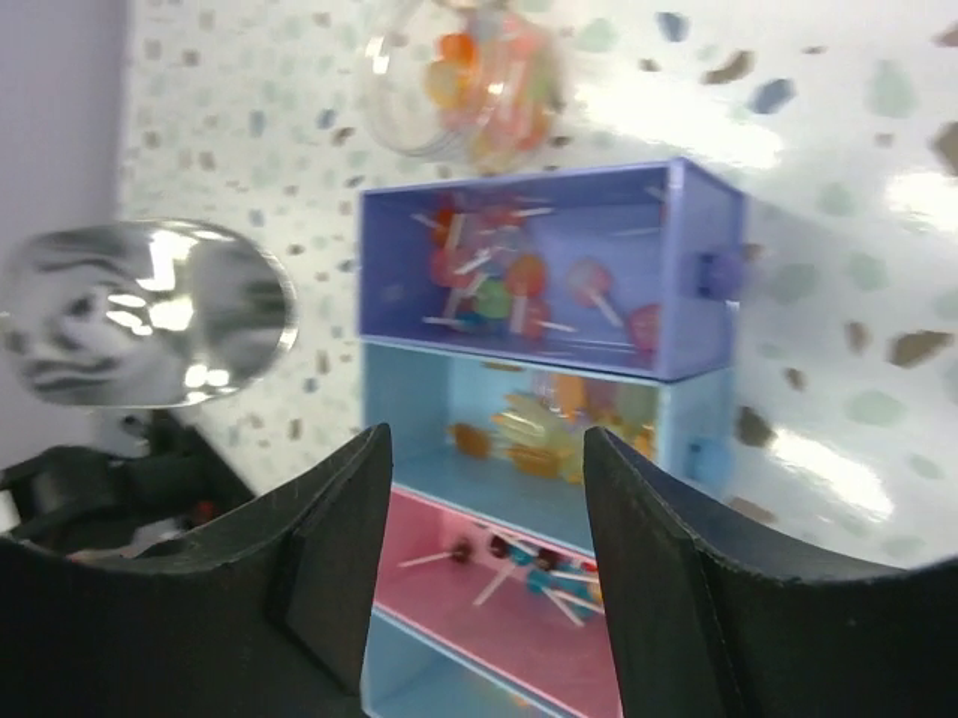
### What is the fingertip distance to the shiny metal scoop @ [151, 313]?
a: 115mm
b: 70mm
a

### How far are the fingers' ends from the jar @ [460, 78]?
a: 226mm
b: 796mm
c: 425mm
d: 121mm
a

